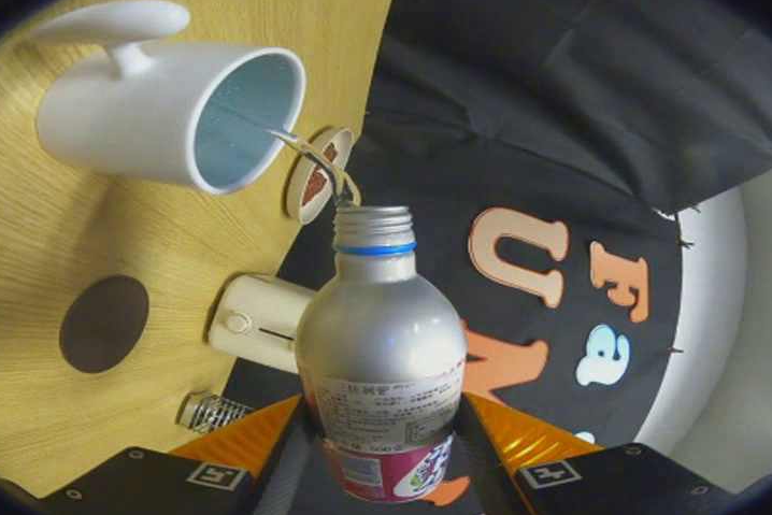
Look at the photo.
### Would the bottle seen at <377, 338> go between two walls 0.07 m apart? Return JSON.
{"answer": true}

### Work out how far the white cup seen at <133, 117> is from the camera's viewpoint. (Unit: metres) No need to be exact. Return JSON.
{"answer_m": 0.09}

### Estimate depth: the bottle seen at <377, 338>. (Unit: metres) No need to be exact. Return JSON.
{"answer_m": 0.10}

